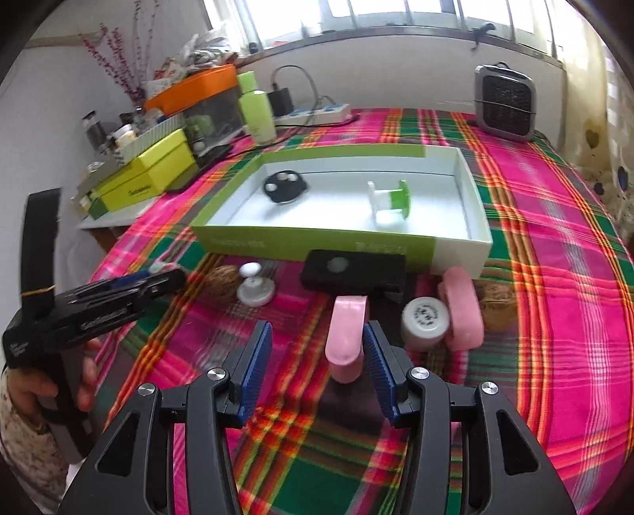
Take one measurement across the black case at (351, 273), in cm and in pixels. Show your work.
Actual span ≈ 6.5 cm
Edges: (301, 271), (406, 276)
Span in pixels = √((406 − 301)² + (276 − 271)²) = 105 px
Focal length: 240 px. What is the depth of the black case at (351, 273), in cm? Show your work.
Depth = focal length × actual span ÷ span in pixels = 240 × 6.5 ÷ 105 = 14.9 cm
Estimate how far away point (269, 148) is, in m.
0.40
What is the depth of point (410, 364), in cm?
8.3
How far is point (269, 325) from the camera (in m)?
0.11
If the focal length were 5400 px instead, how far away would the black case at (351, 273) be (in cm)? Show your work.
Depth = focal length × actual span ÷ span in pixels = 5400 × 6.5 ÷ 105 = 334.3 cm
